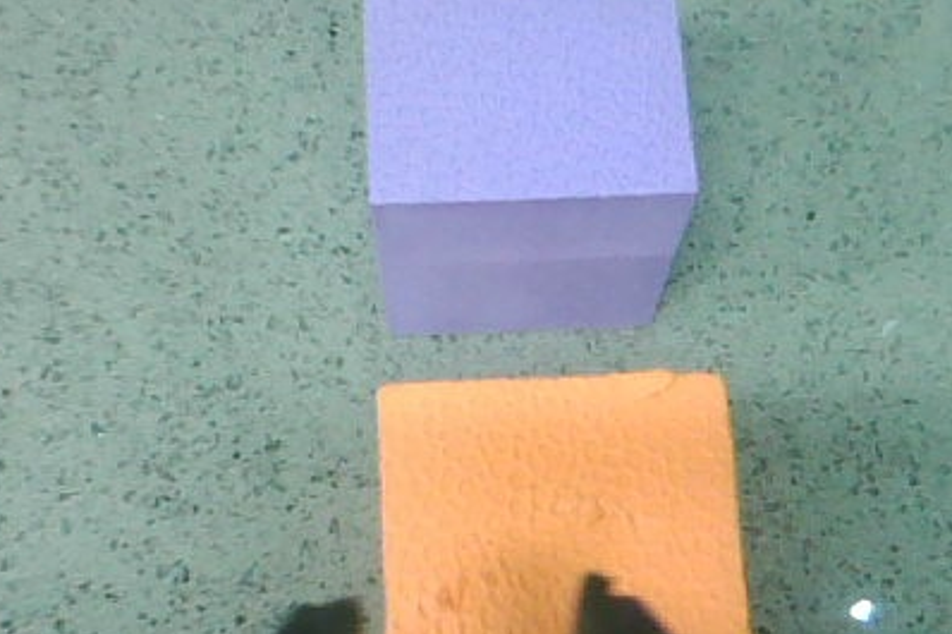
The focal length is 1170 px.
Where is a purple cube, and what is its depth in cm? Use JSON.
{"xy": [527, 104], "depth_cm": 22.0}
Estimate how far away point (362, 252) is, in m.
0.277
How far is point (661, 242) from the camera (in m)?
0.230
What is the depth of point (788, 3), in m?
0.301
